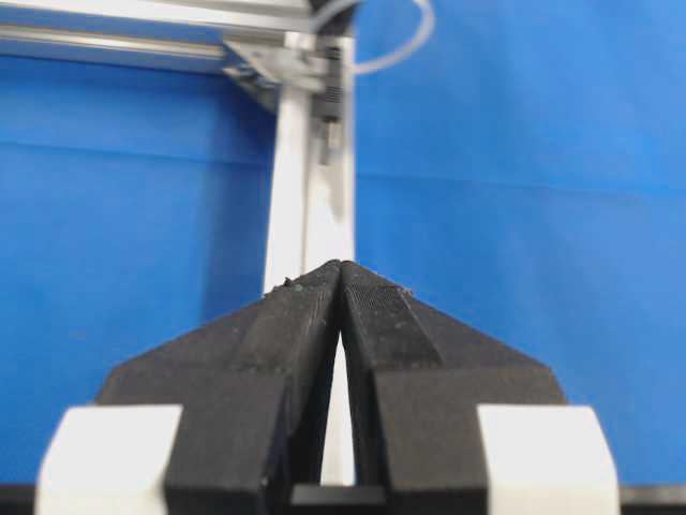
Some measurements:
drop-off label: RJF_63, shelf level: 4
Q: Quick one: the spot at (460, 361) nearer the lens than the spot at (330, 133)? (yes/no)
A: yes
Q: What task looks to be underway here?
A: No clear task is visible; the gripper isn't visibly holding any object.
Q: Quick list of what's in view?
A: gripper fingers, metal rails, bracket, cable, blue backdrop
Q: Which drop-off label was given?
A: RJF_63
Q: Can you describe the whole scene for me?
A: A dark two-fingered gripper with white patches on its outer sides points into the view from the bottom edge. Beyond it, pale metal rails run up and across in front of a blue backdrop, with a bracket where they meet. A light-coloured cable loops near the top.
